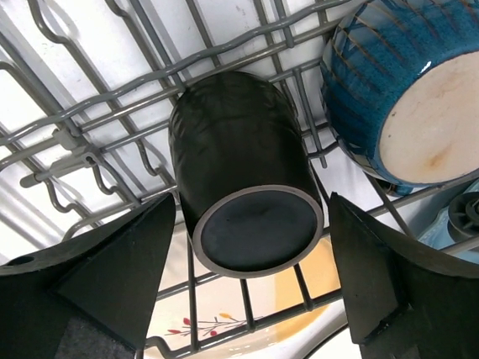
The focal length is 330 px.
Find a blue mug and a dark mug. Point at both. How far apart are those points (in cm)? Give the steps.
Blue mug: at (422, 66), depth ~ 11.2 cm
Dark mug: at (250, 203), depth ~ 11.3 cm
Difference in the image plane ~ 7.4 cm
Depth difference = 11.3 - 11.2 = 0.1 cm
Straight-line distance = sqrt(difference in the image plane**2 + depth difference**2) = sqrt(7.4**2 + 0.1**2) = 7.4 cm
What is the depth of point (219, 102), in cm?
14.7
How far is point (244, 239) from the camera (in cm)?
12.2
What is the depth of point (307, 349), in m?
0.401
